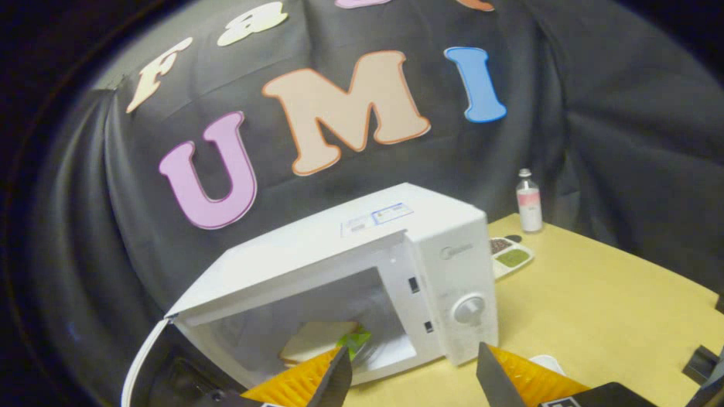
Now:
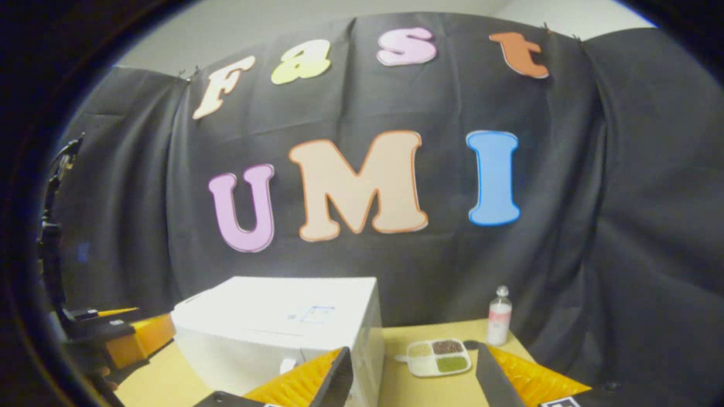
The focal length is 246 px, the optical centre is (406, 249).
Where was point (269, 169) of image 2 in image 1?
[237, 115]
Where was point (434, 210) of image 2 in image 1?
[432, 115]
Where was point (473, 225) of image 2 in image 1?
[471, 124]
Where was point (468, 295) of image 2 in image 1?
[484, 194]
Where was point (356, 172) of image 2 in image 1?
[345, 90]
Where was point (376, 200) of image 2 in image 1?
[373, 113]
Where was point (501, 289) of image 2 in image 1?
[523, 171]
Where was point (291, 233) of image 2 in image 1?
[278, 177]
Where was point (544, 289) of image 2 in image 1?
[544, 181]
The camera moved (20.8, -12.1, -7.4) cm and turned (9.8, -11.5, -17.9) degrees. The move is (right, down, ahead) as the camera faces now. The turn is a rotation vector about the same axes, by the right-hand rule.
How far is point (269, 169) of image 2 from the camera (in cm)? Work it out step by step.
Match in image 1: (237, 115)
Lens distortion: too large to triangulate
Depth ≈ 61.2 cm
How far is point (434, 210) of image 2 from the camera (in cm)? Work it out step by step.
Match in image 1: (432, 115)
Lens distortion: too large to triangulate
Depth ≈ 64.8 cm
